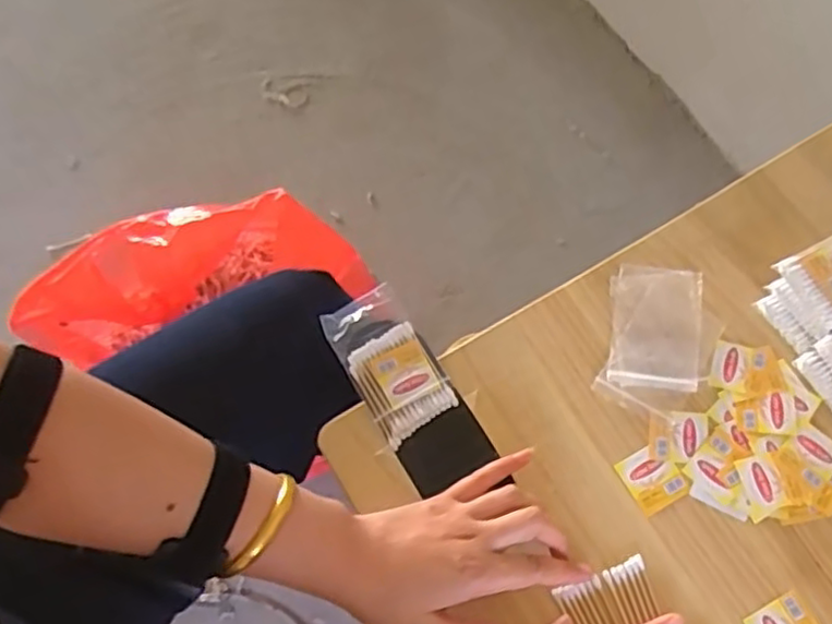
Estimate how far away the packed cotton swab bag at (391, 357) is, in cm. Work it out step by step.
Edges: (354, 300), (426, 424)
Physical size: about 10.8 cm
Size in the image = sqrt((426 - 354)^2 + (424 - 300)^2) = 143 px
Focal length: about 710 px
Depth = focal length * physical size / size in the image = 710 * 10.8 / 143 = 53.6 cm
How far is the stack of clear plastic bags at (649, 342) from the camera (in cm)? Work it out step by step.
Edges: (656, 267), (656, 419)
Physical size: about 11.6 cm
Size in the image = 419 - 267 = 152 px
Depth = focal length * physical size / size in the image = 710 * 11.6 / 152 = 54.2 cm
